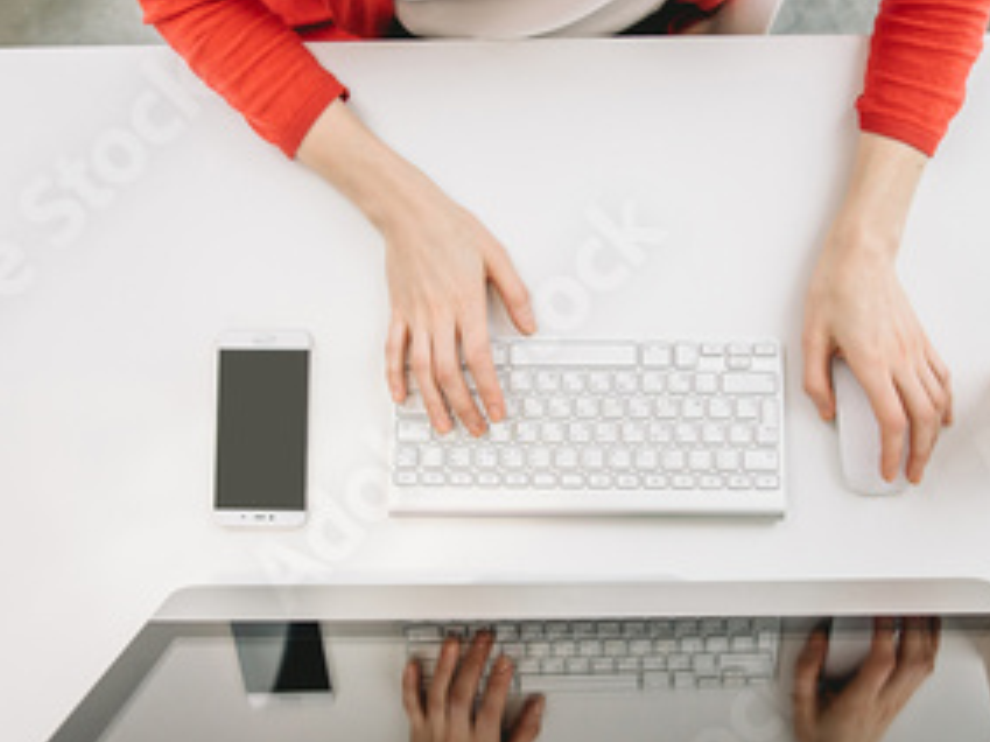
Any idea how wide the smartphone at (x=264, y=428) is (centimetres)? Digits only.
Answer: 6.4
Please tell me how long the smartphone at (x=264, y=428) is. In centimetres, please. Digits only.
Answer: 14.1
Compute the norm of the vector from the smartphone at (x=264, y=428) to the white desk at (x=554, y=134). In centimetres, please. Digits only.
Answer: 31.2
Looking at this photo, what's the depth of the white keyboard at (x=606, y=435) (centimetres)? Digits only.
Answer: 92.4
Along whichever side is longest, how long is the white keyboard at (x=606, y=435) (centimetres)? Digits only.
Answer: 28.1
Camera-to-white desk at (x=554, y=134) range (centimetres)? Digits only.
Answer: 97.9
